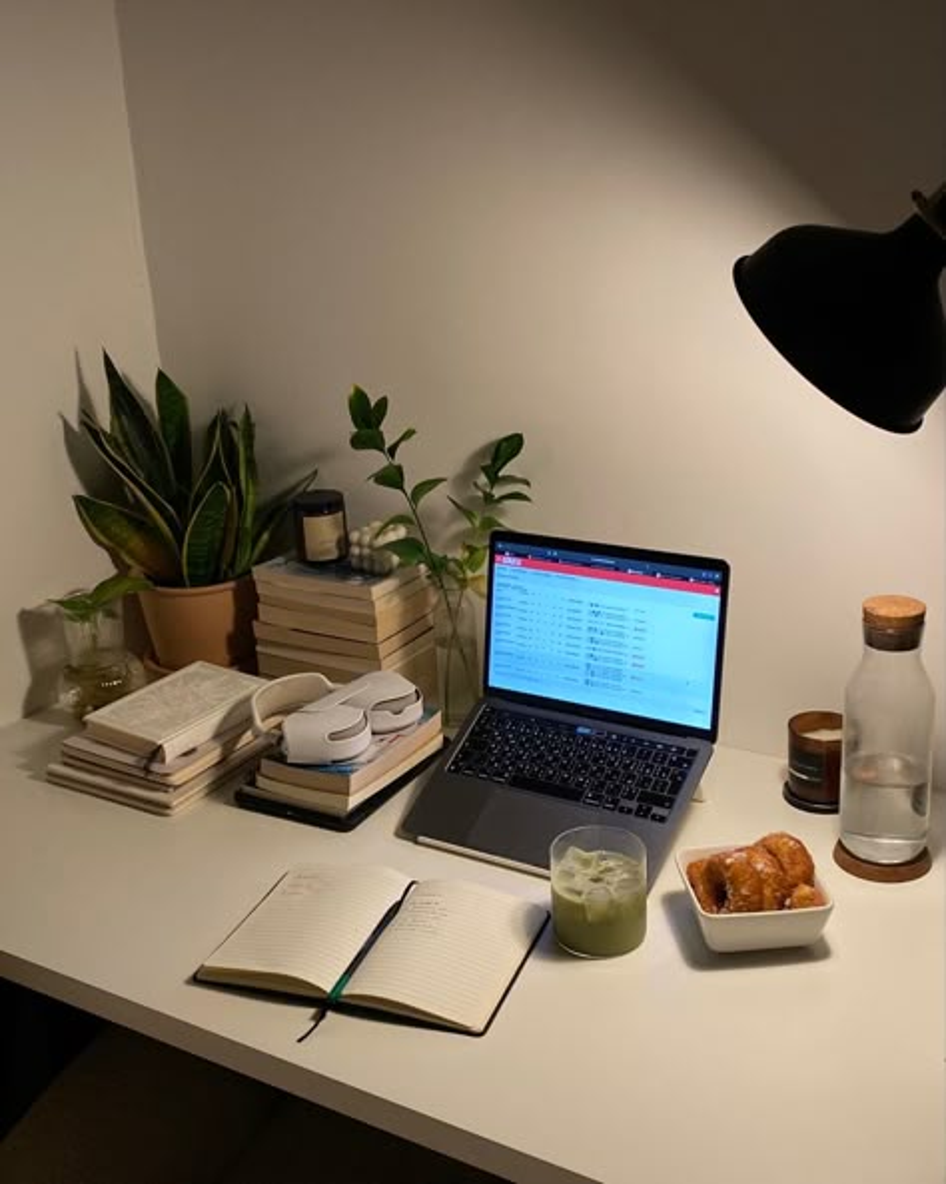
I'm curious how wide the laptop is. Answer in a sentence. Answer: The laptop is approximately 1.0ft in width.
how long is the glass water bottle
Answer in a sentence. Answer: At full length, the glass water bottle measures close to 0.7ft.
Would a 0.3ft slot accommodate the glass water bottle widthwise? Answer yes or no. Answer: Yes.
